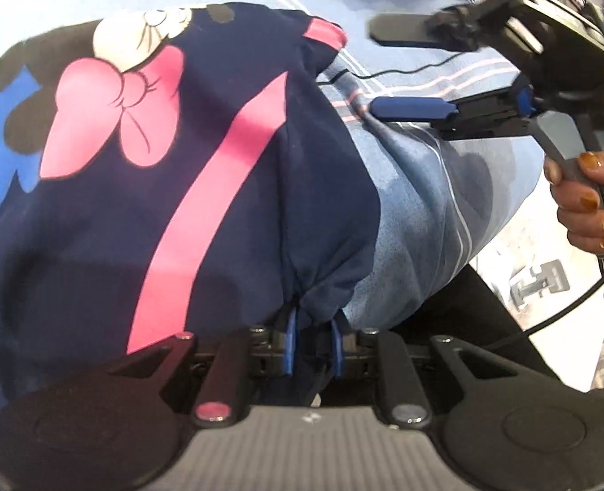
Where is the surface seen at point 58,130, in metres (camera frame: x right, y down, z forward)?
(-0.113, -0.051, 0.116)

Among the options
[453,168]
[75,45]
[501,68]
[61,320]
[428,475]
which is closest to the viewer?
[428,475]

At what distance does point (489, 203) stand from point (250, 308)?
8.91 inches

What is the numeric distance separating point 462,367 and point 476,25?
5.05 inches

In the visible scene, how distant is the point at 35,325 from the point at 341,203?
153 mm

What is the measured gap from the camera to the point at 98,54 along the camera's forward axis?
13.2cm

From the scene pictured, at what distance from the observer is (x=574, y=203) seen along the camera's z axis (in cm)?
14.2

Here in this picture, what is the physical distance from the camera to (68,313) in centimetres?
10.4

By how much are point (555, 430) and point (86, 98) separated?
0.207m

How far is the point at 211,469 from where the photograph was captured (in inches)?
1.80

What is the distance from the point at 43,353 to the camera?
98mm

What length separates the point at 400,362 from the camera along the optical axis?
3.14 inches

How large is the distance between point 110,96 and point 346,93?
0.500ft

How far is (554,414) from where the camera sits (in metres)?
0.048

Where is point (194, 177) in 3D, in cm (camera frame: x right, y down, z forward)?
(-5.0, -3.1, 14.5)

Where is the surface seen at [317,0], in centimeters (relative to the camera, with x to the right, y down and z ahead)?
(1.3, -23.2, 25.2)

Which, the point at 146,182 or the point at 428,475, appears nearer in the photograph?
the point at 428,475

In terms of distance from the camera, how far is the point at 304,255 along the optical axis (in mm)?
150

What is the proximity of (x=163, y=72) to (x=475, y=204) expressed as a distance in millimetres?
241

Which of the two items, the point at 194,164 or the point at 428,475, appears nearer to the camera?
the point at 428,475

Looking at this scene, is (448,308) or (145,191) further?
(448,308)

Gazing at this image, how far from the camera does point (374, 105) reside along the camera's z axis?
20.3 cm

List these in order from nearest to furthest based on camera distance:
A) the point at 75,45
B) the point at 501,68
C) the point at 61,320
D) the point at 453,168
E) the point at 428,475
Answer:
the point at 428,475 → the point at 61,320 → the point at 75,45 → the point at 453,168 → the point at 501,68
